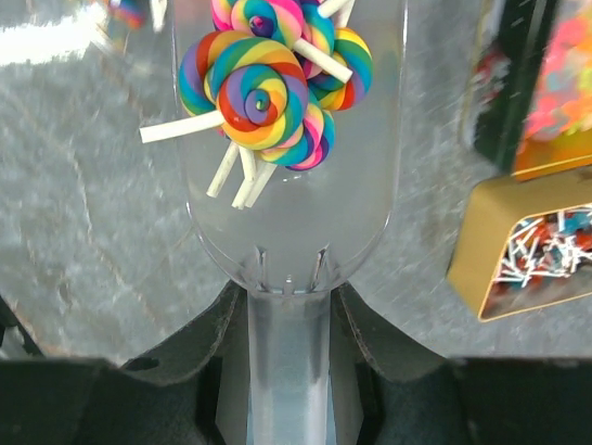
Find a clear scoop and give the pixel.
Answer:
(299, 223)

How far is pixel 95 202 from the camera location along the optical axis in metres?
0.251

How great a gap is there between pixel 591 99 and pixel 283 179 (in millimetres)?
274

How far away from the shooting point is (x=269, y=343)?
0.116 metres

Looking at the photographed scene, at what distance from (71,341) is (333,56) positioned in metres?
0.297

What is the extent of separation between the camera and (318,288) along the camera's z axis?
0.375ft

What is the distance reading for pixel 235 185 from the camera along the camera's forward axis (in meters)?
0.134

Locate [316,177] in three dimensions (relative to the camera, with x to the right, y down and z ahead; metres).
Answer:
(0.007, -0.015, 0.139)

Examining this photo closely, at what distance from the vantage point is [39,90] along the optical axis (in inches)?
8.19

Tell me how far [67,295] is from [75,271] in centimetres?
2.2

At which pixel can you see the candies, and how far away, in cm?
(261,98), 9.6 cm

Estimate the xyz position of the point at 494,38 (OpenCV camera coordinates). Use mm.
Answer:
(116, -108, 246)

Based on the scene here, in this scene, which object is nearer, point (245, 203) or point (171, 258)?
point (245, 203)

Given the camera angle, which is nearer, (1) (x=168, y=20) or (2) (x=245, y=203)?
(2) (x=245, y=203)

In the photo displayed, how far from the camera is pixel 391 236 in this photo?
34.1cm

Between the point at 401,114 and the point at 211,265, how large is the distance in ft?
0.547

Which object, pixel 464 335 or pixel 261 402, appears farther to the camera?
pixel 464 335

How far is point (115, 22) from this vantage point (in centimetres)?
20.0

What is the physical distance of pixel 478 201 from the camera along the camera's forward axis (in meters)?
0.331
